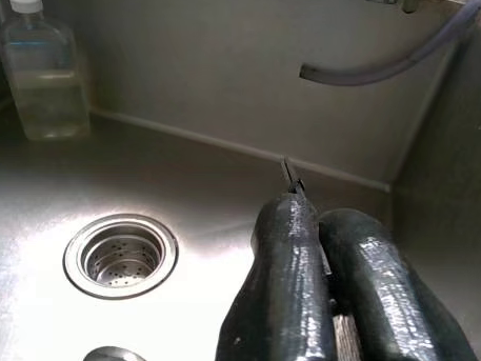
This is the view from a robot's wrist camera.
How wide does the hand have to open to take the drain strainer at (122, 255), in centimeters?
Around 10.5 cm across.

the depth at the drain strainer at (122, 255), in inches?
The drain strainer at (122, 255) sits about 16.6 in away.

